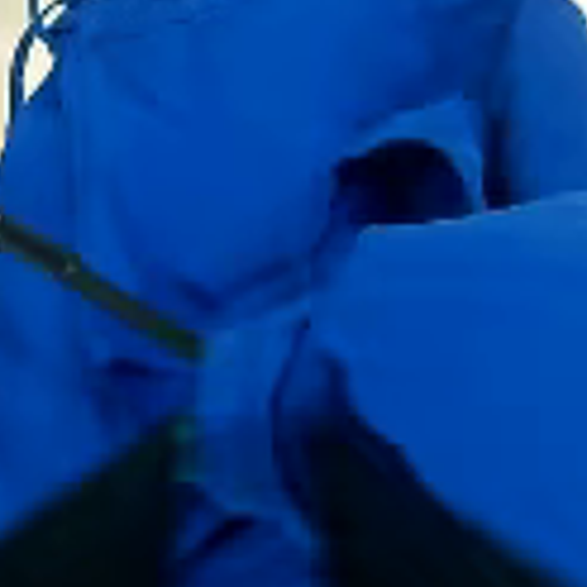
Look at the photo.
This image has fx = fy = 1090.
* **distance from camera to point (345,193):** 433 mm.
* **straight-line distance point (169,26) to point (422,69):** 104 mm.
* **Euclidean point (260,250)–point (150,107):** 76 mm.
